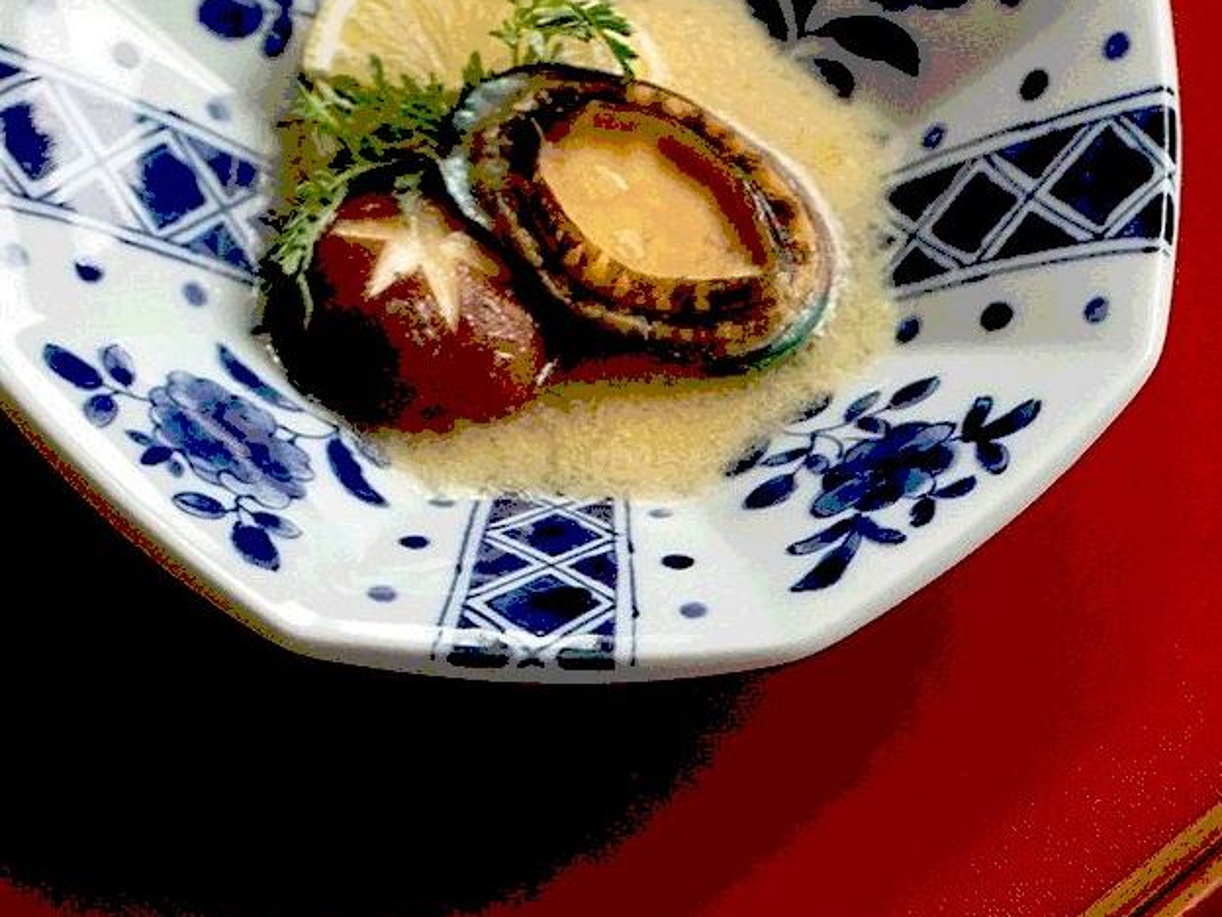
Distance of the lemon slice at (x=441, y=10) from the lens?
It's about 48.3 cm away.
